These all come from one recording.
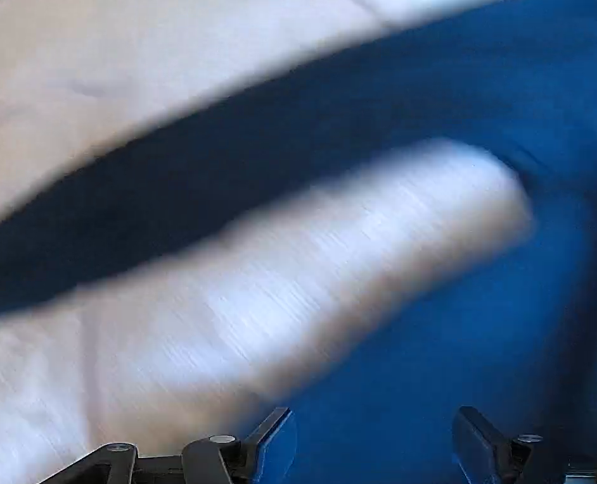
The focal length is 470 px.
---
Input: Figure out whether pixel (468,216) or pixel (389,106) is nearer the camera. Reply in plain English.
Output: Pixel (468,216) sits closer.
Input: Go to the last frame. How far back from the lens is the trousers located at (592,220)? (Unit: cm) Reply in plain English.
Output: About 22.5 centimetres.
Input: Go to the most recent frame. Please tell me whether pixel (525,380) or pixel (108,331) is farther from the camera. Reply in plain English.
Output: Pixel (108,331) is farther.
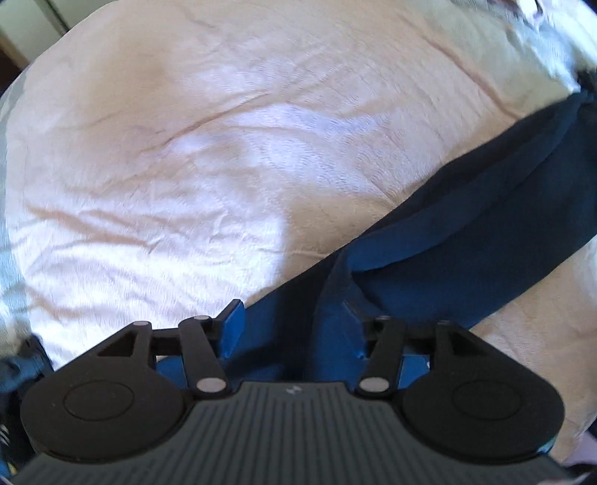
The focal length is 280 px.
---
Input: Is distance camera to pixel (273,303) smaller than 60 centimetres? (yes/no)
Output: yes
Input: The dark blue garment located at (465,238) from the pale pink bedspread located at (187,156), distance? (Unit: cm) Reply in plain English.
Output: Roughly 32.5 centimetres in a straight line.
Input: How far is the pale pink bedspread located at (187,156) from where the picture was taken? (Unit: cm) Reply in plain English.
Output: About 30.1 centimetres.
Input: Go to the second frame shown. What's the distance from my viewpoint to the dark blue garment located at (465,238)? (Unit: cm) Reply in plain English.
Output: It's 24.9 centimetres away.
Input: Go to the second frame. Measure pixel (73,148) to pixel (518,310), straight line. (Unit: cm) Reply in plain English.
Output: I get 65.3 centimetres.
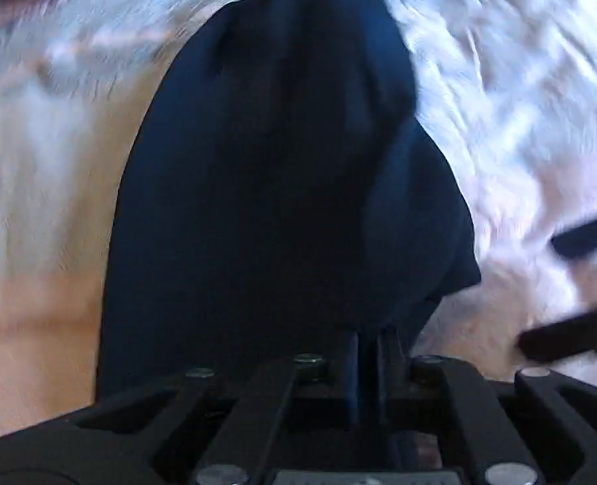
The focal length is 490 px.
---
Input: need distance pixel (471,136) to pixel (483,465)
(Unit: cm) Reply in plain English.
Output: 27.0 centimetres
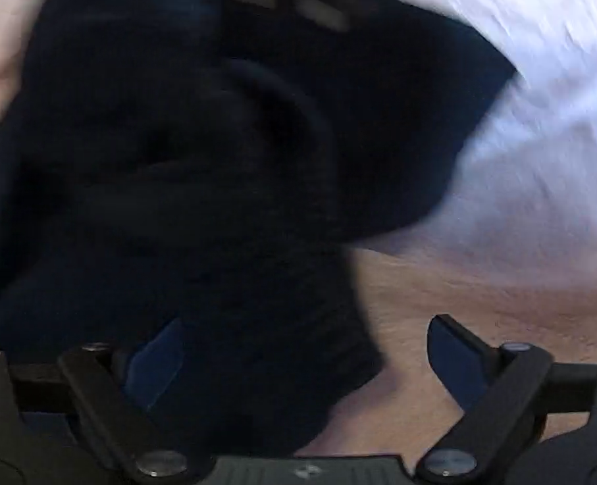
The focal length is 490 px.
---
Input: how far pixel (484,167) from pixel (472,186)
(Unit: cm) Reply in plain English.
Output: Just about 1.3 centimetres.
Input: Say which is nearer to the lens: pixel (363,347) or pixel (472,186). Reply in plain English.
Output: The closer one is pixel (363,347).
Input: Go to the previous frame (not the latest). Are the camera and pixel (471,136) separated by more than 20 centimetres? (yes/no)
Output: yes
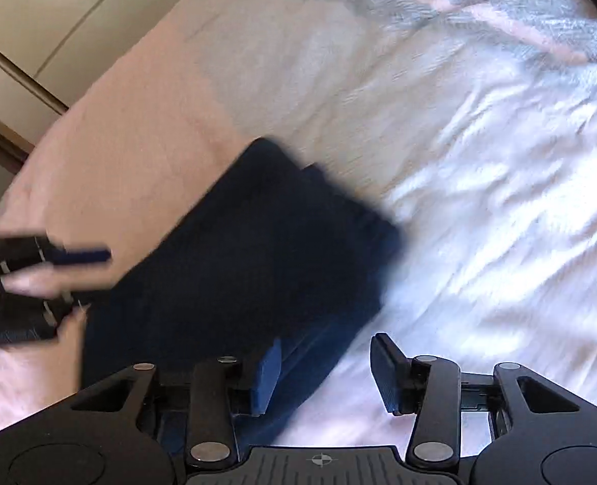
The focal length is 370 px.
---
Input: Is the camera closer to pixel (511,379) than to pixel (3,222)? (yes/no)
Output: yes
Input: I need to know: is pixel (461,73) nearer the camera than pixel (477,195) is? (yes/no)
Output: no
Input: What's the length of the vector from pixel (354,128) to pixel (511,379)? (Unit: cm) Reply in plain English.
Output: It comes to 21.7 centimetres.
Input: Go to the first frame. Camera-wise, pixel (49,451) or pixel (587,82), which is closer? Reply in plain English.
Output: The closer one is pixel (49,451).
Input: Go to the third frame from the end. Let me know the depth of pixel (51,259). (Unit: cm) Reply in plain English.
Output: I'd estimate 32.0 centimetres.
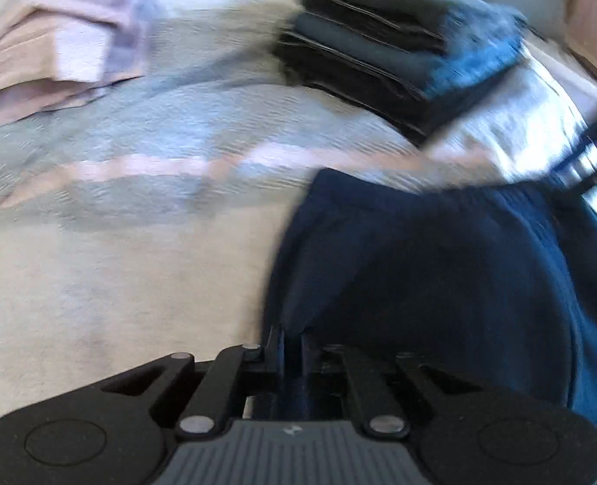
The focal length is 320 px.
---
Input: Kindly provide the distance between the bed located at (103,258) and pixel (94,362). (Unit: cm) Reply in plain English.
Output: Around 7.6 centimetres.
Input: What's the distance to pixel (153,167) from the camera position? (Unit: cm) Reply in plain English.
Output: About 24.3 centimetres.
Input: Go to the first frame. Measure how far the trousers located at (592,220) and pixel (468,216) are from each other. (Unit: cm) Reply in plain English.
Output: Just about 7.3 centimetres.
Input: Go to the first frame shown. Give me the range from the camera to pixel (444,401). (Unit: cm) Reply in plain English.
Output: Its depth is about 20.4 centimetres.
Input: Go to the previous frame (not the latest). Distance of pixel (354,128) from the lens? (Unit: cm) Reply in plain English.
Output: Somewhere near 25.8 centimetres.
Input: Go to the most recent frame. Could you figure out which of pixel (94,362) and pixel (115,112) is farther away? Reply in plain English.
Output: It would be pixel (115,112).
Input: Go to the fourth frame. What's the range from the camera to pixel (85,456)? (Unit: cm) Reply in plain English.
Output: I'd estimate 6.2 centimetres.
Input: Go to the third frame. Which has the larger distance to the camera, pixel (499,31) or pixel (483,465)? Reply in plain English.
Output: That would be pixel (499,31).
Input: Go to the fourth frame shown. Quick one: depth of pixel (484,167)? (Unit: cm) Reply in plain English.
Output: It's roughly 21.0 centimetres from the lens.
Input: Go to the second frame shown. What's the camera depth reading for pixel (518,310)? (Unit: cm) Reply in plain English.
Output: It's 23.4 centimetres away.
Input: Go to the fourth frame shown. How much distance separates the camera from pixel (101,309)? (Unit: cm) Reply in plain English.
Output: The depth is 19.5 centimetres.
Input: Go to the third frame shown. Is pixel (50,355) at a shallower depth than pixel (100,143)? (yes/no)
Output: yes
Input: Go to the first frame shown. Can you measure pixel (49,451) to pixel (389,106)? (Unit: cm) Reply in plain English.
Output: Just about 32.1 centimetres.
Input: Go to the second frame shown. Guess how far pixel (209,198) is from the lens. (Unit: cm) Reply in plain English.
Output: Depth: 28.6 centimetres.
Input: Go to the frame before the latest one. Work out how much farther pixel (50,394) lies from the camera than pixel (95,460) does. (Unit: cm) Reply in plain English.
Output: Looks like 31.5 centimetres.
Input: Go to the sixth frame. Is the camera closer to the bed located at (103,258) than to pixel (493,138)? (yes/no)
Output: yes
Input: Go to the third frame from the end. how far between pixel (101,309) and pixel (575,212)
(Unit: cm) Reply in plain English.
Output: I get 20.8 centimetres.
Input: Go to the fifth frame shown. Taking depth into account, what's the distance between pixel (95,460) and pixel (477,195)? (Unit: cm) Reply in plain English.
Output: Looks like 19.9 centimetres.
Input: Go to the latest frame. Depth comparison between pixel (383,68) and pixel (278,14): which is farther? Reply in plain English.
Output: pixel (278,14)
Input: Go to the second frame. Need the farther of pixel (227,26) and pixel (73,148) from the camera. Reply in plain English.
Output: Pixel (227,26) is more distant.
